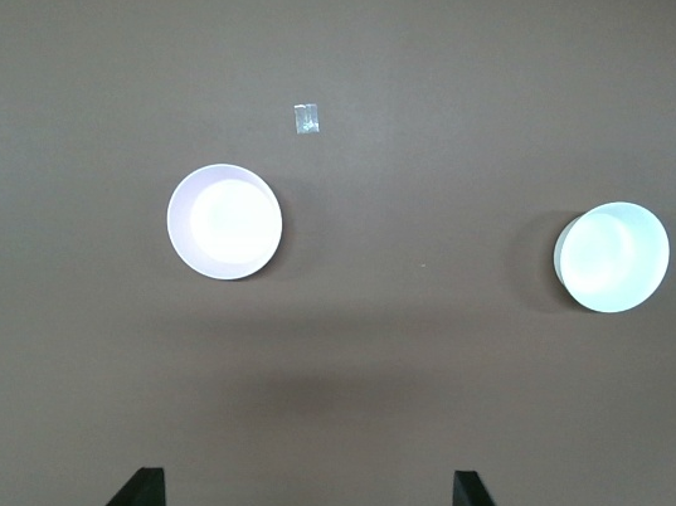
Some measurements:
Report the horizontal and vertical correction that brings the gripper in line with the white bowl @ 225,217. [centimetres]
Left 11.9 cm and up 11.5 cm.

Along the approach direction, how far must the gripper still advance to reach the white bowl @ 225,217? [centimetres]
38.3 cm.

